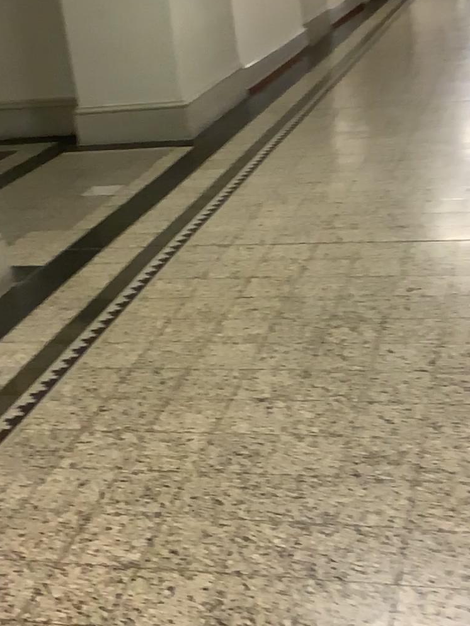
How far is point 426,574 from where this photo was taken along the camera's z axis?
87.4 inches

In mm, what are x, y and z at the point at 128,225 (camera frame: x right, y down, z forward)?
(-515, -424, 4853)

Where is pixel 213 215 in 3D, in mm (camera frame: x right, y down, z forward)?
(-105, -469, 4835)

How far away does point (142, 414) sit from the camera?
3077mm

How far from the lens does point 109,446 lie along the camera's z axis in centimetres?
292

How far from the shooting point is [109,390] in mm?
3255

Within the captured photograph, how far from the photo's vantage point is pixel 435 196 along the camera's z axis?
4.67 meters

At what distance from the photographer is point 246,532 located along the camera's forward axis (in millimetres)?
2452

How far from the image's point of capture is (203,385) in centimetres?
320

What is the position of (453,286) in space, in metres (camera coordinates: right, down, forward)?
(0.80, -0.10, 3.68)

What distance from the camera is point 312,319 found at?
3.56 metres

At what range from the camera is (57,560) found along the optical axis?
2440 mm

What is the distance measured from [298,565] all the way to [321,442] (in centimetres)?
53
